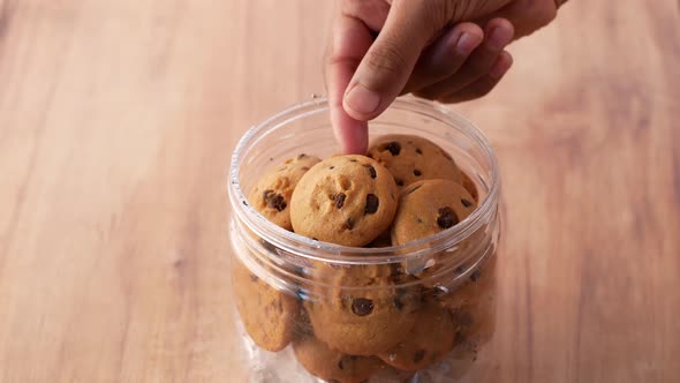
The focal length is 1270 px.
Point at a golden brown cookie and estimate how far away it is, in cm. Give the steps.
Position in the image: (362, 309)
Edges: (304, 306), (417, 309)
Size in the image = sqrt((417 - 304)^2 + (309 - 306)^2) = 113 px
Actual size: about 4.4 cm
Distance = focal length * actual size / size in the image = 1270 * 4.4 / 113 = 49.5 cm
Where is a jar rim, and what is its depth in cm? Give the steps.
Position in the image: (346, 250)
Edges: (231, 195), (498, 188)
Size in the image = sqrt((498 - 231)^2 + (195 - 188)^2) = 267 px
Actual size: about 10.4 cm
Distance = focal length * actual size / size in the image = 1270 * 10.4 / 267 = 49.5 cm
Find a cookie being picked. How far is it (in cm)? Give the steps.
Position in the image: (344, 201)
Edges: (291, 213), (395, 189)
Size in the image = sqrt((395 - 291)^2 + (213 - 189)^2) = 107 px
Actual size: about 4.1 cm
Distance = focal length * actual size / size in the image = 1270 * 4.1 / 107 = 48.7 cm
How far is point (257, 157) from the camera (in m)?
0.57
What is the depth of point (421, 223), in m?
0.49
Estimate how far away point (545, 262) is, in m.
0.61
